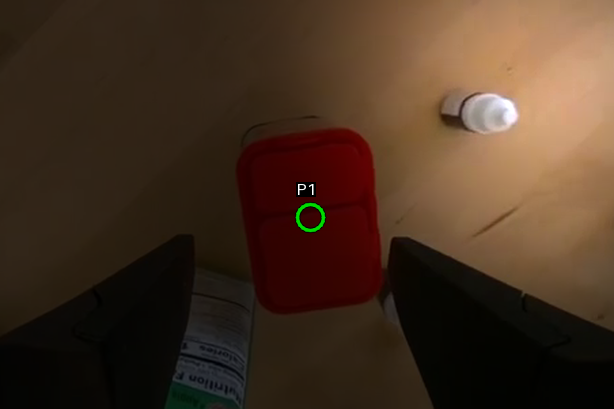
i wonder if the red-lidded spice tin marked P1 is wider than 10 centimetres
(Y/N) N
